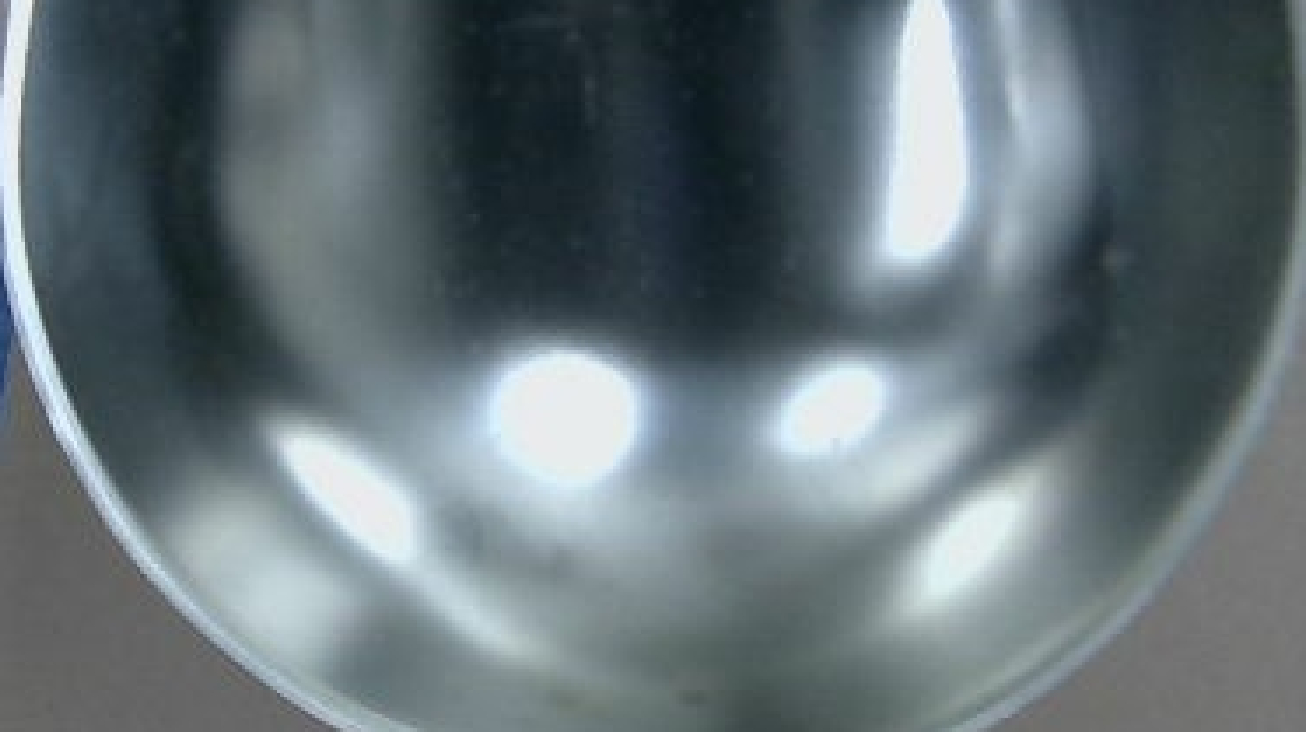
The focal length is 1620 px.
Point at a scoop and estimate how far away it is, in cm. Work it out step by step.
Position in the image: (660, 103)
Endpoints: (50, 409), (1258, 409)
Size in the image = 1258 - 50 = 1208 px
Real size ≈ 10.3 cm
Depth = focal length × real size / size in the image = 1620 × 10.3 / 1208 = 13.8 cm
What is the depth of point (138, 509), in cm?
12.8
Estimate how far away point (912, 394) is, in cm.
14.7
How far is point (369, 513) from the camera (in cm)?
13.9
